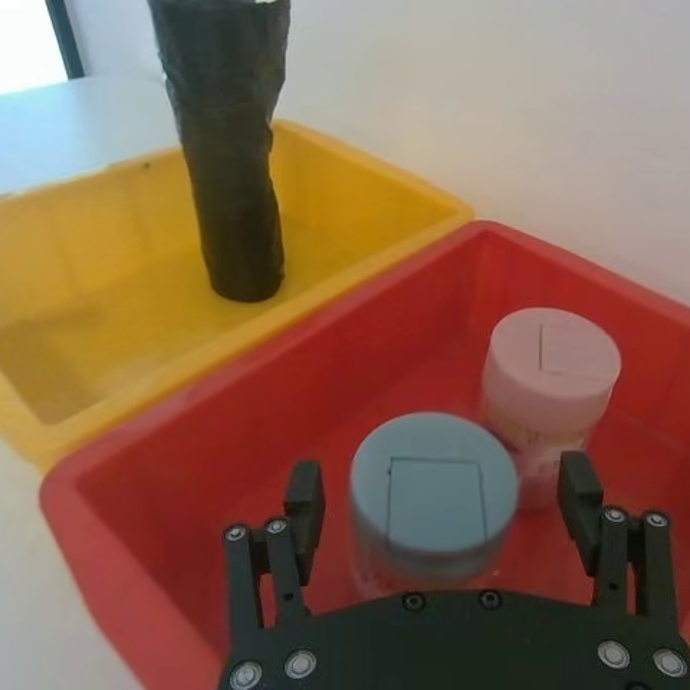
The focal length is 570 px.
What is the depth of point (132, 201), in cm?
33.7
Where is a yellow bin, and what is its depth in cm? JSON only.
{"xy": [69, 275], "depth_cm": 32.9}
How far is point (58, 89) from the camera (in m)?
0.58
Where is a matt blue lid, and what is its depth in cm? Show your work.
Pixel: (433, 496)
Endpoints: (351, 495), (518, 495)
Size in the image = 518 - 351 = 167 px
True size ≈ 4.8 cm
Distance from the camera = focal length · true size / size in the image = 570 · 4.8 / 167 = 16.4 cm
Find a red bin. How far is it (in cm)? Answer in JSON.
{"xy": [170, 476], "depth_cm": 20.5}
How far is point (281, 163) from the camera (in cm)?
40.3
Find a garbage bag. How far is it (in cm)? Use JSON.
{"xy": [232, 143], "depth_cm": 27.8}
